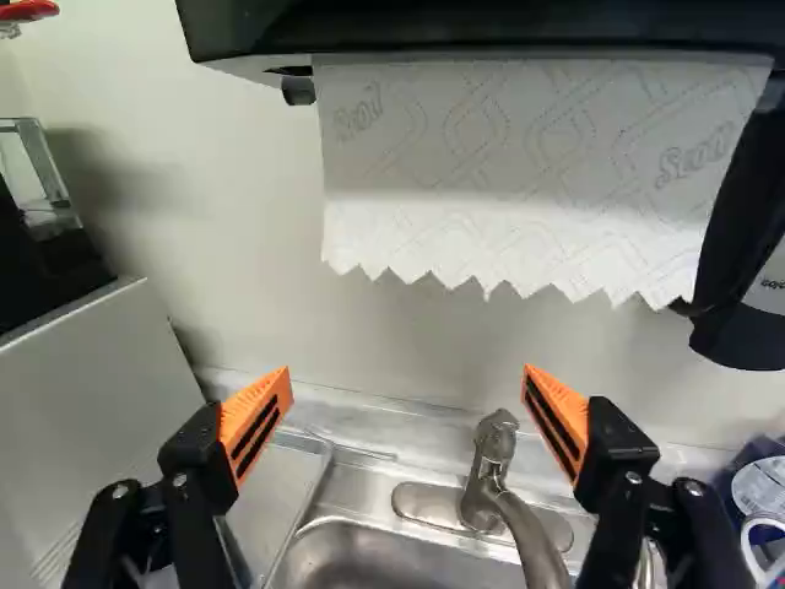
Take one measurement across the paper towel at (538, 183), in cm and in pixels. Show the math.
Real size: about 19.8 cm
Edges: (325, 185), (720, 183)
Size in the image = sqrt((720 - 325)^2 + (185 - 183)^2) = 395 px
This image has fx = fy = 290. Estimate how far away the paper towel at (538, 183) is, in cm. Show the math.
Depth = focal length * real size / size in the image = 290 * 19.8 / 395 = 14.5 cm
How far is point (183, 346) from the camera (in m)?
0.558
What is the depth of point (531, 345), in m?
0.404
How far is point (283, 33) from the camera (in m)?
0.113
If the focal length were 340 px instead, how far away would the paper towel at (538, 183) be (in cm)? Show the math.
Depth = focal length * real size / size in the image = 340 * 19.8 / 395 = 17.0 cm
